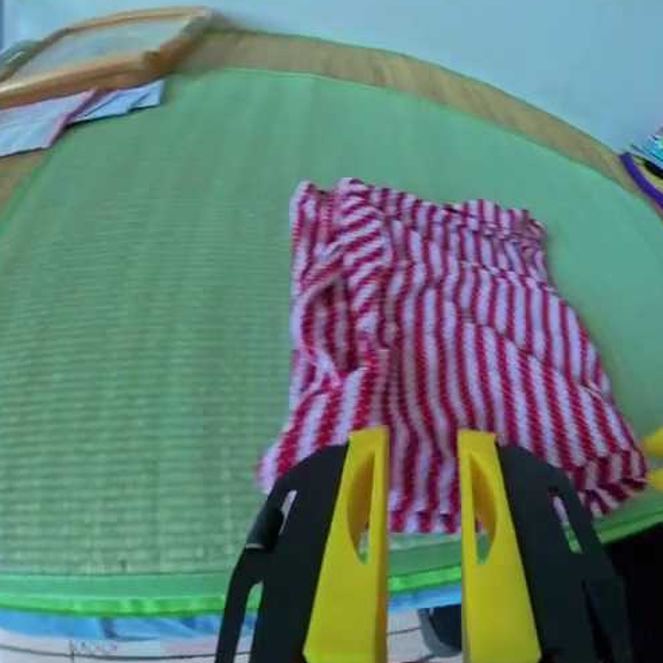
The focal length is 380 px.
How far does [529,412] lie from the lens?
0.252 metres

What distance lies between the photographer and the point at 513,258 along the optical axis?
38.8cm

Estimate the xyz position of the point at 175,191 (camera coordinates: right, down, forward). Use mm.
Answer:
(-166, -152, 390)

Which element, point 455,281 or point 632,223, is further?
point 632,223

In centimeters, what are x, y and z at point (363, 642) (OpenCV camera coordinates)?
(0.3, 5.4, 5.2)

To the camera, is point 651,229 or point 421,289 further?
point 651,229

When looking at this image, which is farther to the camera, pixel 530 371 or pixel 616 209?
pixel 616 209

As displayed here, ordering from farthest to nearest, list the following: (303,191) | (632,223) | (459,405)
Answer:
1. (632,223)
2. (303,191)
3. (459,405)

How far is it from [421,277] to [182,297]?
0.662 ft

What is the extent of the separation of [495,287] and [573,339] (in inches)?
3.48

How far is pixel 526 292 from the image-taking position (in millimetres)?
337

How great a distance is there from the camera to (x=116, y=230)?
1.149 feet

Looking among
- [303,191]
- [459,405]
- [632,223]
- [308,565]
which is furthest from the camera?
[632,223]

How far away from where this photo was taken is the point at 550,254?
44.8 centimetres

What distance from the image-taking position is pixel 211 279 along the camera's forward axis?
1.074ft

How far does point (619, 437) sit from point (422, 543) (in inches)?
6.68

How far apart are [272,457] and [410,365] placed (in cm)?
12.3

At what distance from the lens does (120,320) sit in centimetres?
29.3

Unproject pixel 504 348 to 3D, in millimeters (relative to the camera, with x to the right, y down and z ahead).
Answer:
(139, 9, 288)

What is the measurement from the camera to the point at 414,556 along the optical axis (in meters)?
0.209

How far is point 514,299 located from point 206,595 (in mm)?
345

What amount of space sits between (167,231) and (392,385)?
0.845ft

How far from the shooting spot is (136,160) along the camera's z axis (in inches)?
16.45
